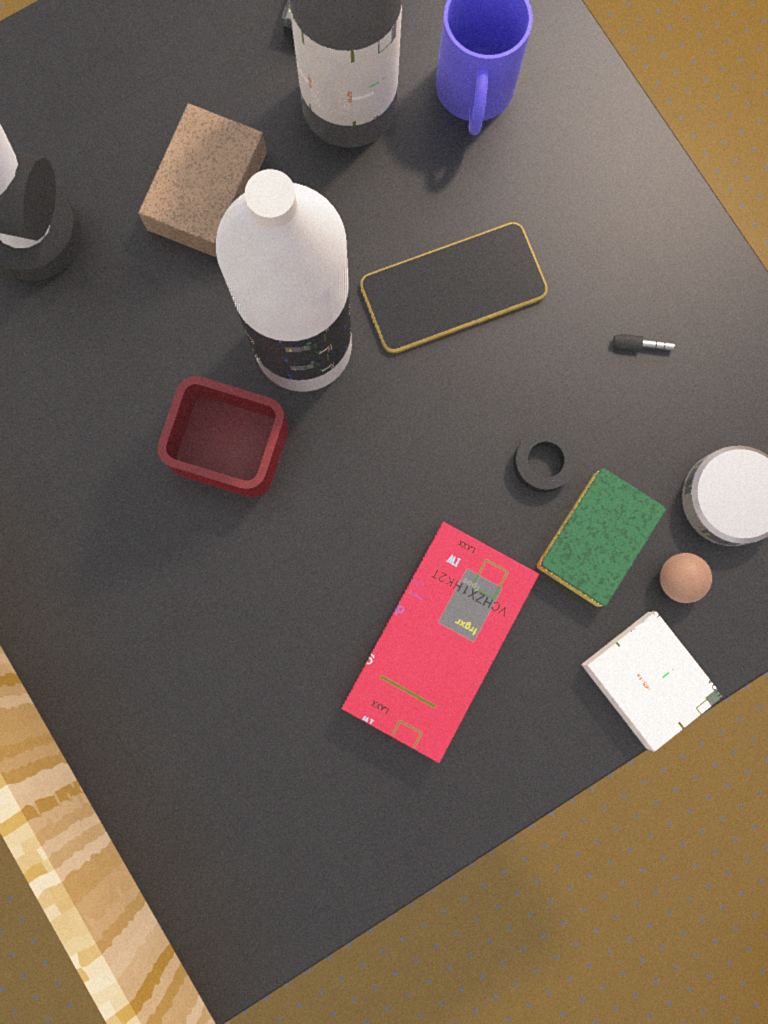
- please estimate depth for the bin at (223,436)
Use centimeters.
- 89.6cm.
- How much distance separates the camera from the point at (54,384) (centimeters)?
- 90.2cm.
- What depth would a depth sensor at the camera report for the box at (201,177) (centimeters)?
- 88.7cm.
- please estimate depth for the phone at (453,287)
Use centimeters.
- 91.0cm.
